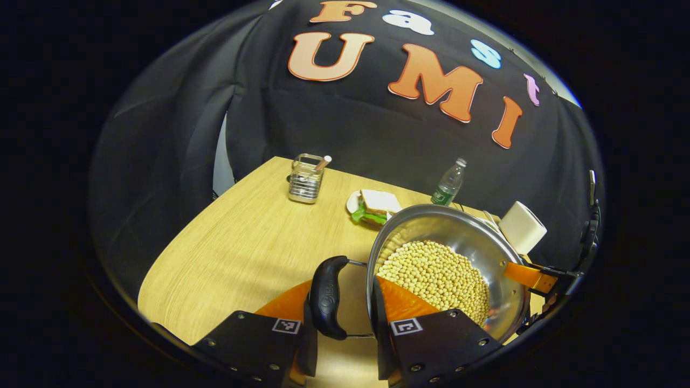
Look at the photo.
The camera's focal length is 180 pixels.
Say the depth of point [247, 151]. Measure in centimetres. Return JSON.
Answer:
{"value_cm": 65}
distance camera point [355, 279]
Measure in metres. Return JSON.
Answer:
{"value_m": 0.24}
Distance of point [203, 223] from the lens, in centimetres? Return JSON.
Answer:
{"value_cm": 25}
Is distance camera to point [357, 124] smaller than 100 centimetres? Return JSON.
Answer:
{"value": true}
